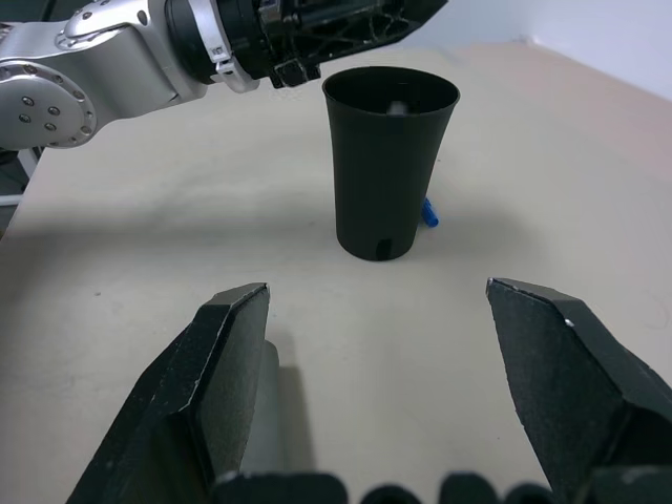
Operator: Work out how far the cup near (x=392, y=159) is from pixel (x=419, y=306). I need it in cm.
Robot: 8.8 cm.
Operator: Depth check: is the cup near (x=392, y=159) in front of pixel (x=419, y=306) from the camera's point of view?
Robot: Yes.
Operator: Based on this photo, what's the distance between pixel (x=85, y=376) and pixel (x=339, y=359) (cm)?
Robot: 12.9 cm.
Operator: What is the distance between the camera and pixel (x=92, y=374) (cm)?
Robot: 20.8 cm.
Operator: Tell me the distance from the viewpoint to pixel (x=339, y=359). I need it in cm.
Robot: 21.3 cm.
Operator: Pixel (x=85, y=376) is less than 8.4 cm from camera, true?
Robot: No.
